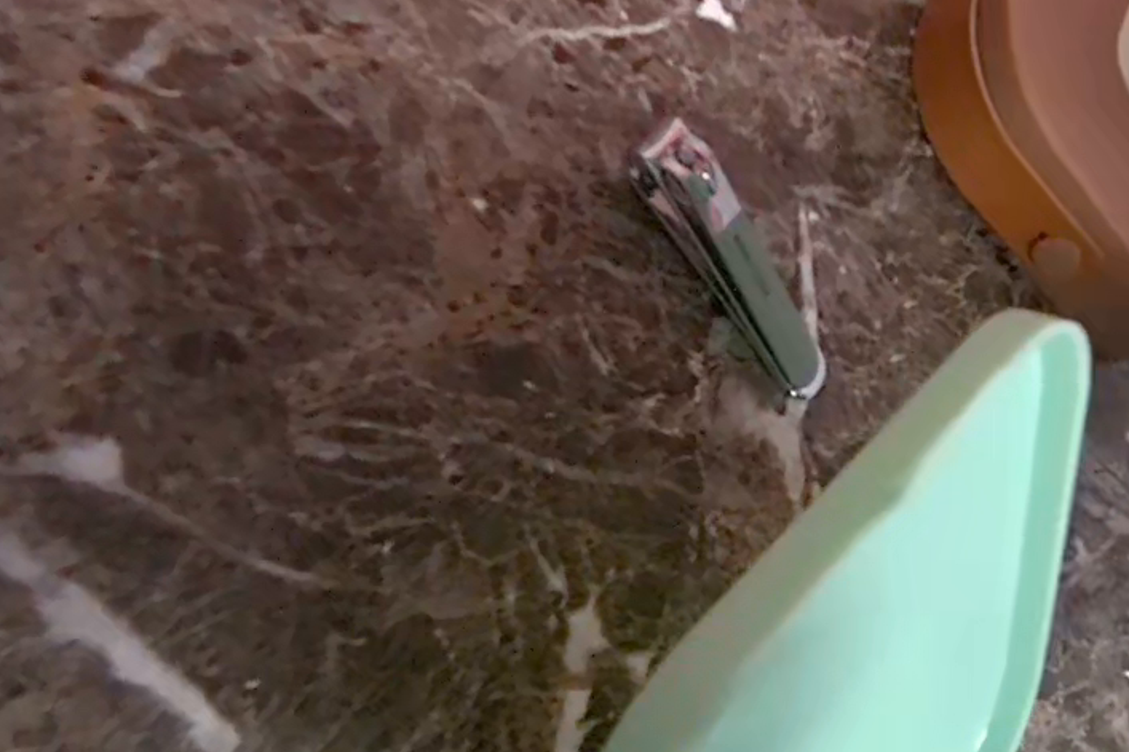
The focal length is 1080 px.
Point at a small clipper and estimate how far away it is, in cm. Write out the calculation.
Pixel: (677, 168)
Edge pixels: (650, 135), (822, 382)
Size in the image = √((822 − 650)² + (382 − 135)²) = 301 px
True size ≈ 5.7 cm
Depth = focal length × true size ÷ size in the image = 1080 × 5.7 ÷ 301 = 20.5 cm
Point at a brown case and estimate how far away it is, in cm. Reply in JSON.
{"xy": [1102, 63], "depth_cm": 24.9}
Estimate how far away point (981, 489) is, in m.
0.14
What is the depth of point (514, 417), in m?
0.18
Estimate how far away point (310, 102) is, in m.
0.17
